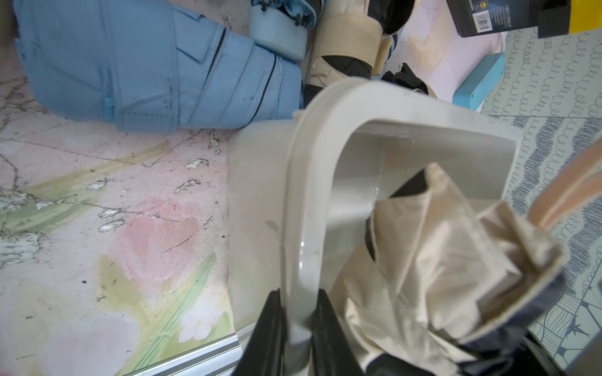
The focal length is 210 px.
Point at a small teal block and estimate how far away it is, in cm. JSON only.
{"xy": [483, 77], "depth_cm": 42.0}
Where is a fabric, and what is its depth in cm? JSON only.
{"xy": [461, 265], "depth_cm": 6.9}
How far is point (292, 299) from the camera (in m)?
0.07
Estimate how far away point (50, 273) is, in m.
0.15
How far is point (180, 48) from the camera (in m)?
0.12
